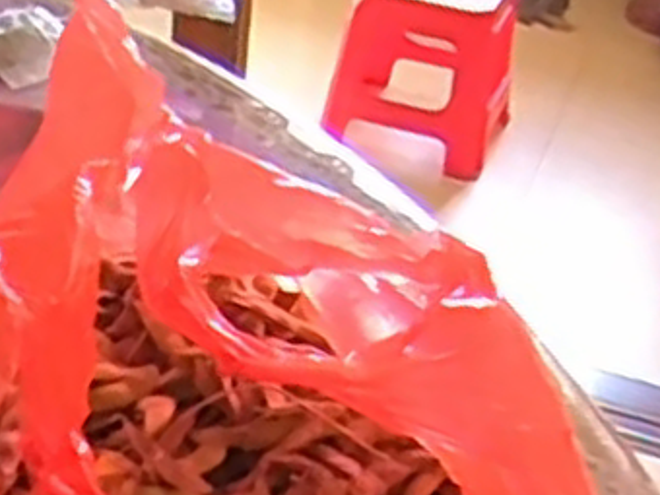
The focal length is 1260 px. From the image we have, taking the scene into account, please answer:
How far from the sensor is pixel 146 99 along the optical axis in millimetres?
421

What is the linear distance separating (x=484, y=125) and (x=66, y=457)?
1876 mm

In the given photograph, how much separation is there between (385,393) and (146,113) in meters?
0.13

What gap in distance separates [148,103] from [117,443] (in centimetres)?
11.3

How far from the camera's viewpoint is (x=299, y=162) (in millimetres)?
647

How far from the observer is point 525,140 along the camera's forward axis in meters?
2.25

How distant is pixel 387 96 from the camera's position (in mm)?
2360

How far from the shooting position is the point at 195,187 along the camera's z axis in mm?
396

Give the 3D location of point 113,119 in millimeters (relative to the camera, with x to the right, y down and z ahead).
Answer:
(-73, -43, 429)

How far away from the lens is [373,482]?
411 millimetres

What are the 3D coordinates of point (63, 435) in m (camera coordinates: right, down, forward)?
(-0.079, 0.056, 0.368)

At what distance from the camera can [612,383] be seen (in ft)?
5.73

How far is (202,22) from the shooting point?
4.819 ft

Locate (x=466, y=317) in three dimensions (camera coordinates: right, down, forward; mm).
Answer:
(39, 20, 363)

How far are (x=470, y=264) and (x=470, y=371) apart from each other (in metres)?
0.04

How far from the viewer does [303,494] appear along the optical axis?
1.300 feet

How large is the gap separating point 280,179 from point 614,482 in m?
0.17
